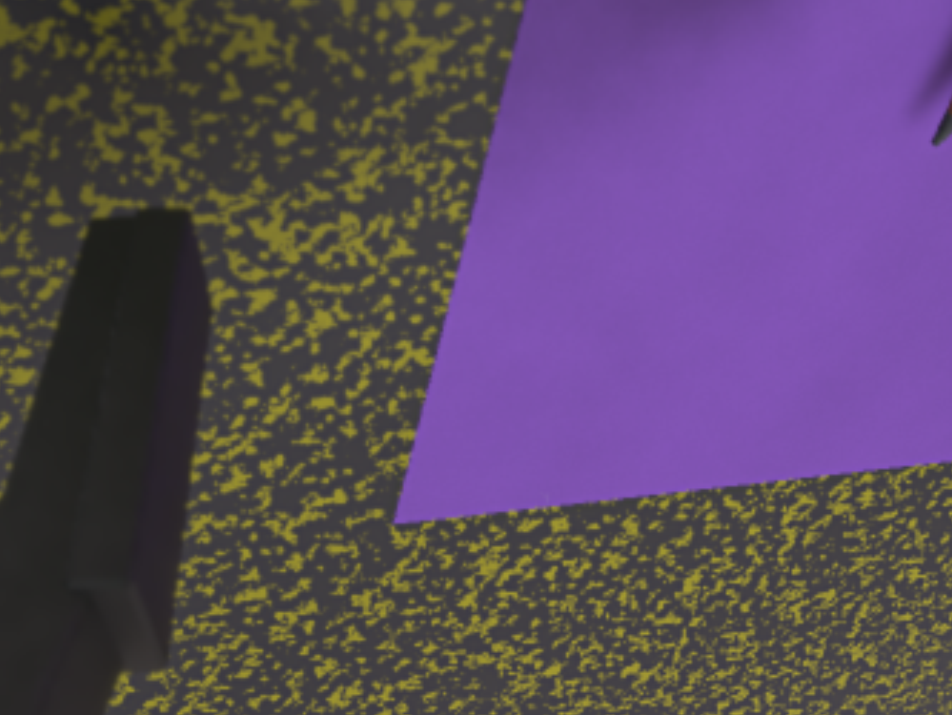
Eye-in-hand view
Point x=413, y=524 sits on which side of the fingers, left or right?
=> Left.
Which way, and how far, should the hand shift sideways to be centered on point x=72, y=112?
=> 5.7 centimeters left.
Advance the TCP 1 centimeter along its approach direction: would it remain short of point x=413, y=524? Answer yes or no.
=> Yes.
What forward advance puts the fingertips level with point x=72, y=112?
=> 2.4 centimeters.
